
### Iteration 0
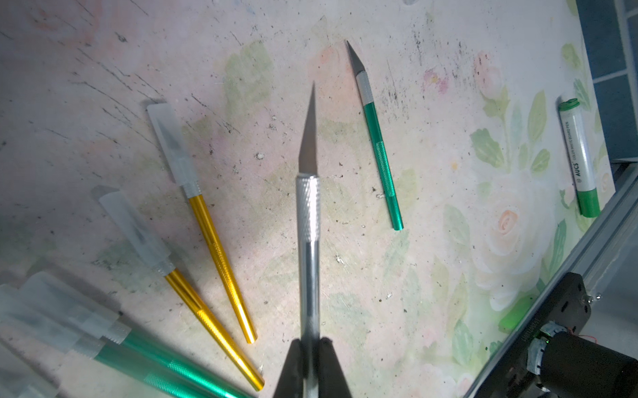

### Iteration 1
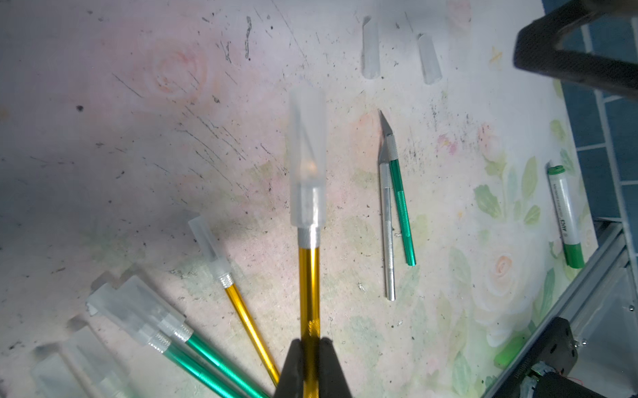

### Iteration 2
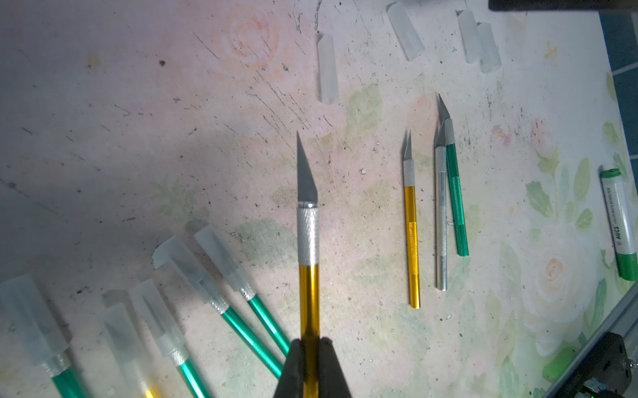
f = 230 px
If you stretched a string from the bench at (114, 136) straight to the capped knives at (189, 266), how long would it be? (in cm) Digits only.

7.6

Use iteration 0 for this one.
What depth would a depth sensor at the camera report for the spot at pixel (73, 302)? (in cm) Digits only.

10.8

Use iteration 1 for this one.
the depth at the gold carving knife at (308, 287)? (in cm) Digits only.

8.9

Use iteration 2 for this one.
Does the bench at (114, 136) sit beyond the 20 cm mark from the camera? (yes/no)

no

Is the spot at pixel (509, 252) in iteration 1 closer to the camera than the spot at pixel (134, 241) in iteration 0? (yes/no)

no

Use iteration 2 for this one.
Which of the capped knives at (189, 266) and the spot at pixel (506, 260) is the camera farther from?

spot at pixel (506, 260)

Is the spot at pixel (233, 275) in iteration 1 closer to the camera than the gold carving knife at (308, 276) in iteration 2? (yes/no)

no

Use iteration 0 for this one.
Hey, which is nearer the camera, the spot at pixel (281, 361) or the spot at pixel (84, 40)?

spot at pixel (84, 40)

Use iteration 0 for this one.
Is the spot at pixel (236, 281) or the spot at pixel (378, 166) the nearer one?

spot at pixel (236, 281)

